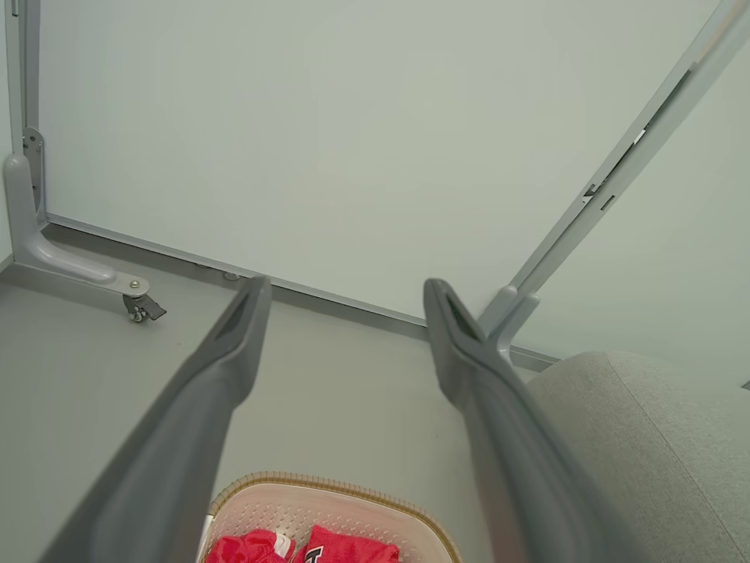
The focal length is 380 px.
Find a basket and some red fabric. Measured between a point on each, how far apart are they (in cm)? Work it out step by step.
Basket: at (281, 503), depth ~ 44.7 cm
Red fabric: at (323, 542), depth ~ 45.2 cm
Difference across the image ~ 7.1 cm
Depth difference = 45.2 - 44.7 = 0.5 cm
Straight-line distance = sqrt(difference across the image**2 + depth difference**2) = sqrt(7.1**2 + 0.5**2) = 7.1 cm
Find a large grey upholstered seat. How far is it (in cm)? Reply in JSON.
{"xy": [708, 460], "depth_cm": 42.6}
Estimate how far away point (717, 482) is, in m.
0.403
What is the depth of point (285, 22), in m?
0.552
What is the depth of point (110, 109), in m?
0.609
